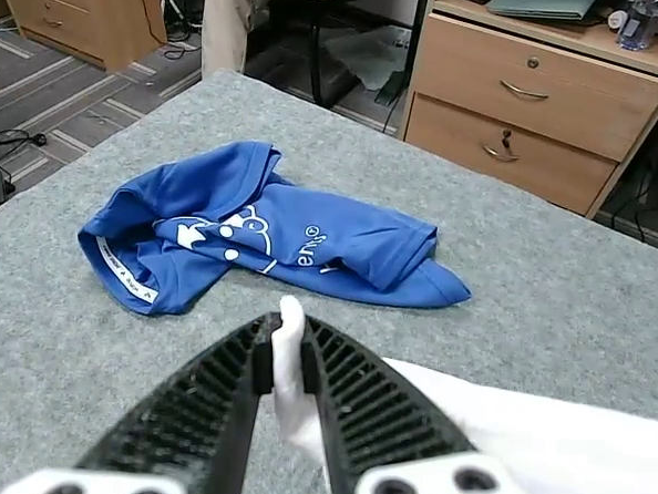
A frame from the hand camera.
Along the camera's viewing axis, the grey table at x=543, y=277 is 17.8 inches out.
Depth comparison of the crumpled blue shirt at x=254, y=238 and point x=372, y=26: the farther is point x=372, y=26.
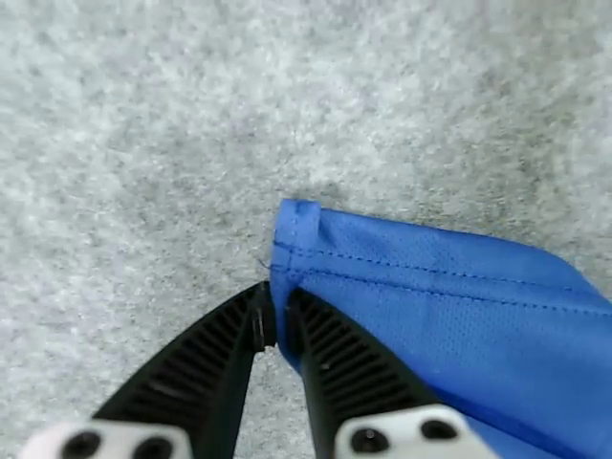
Along the camera's viewing axis, the blue shirt at x=430, y=288 is 5.7 inches out.
Depth comparison of point x=449, y=416 and point x=596, y=298: the farther is point x=596, y=298.
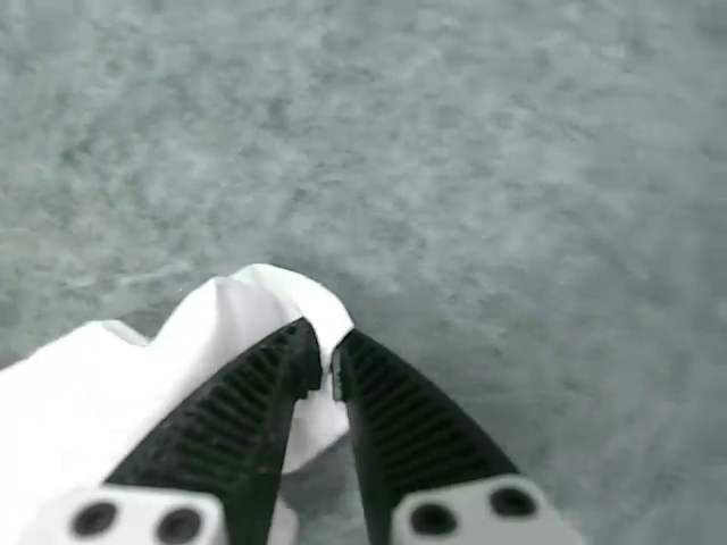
Along the camera's viewing axis, the white shirt at x=262, y=300 is 4.8 inches out.
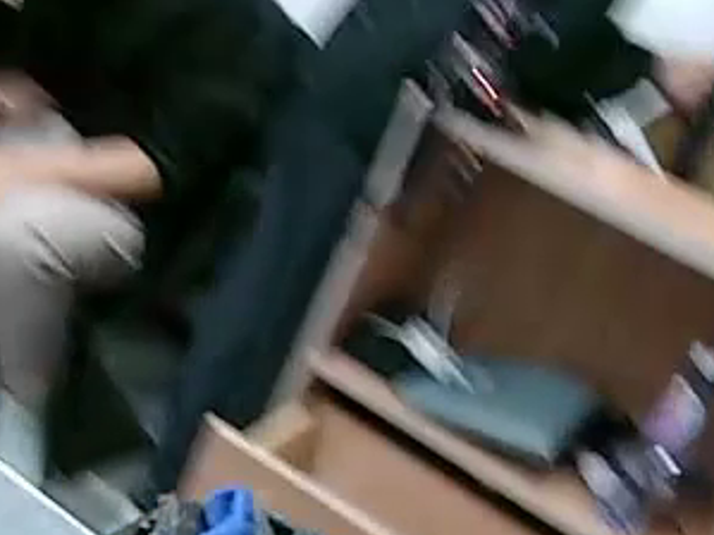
Along the camera's viewing axis, point x=674, y=488 is 59.0 inches out.
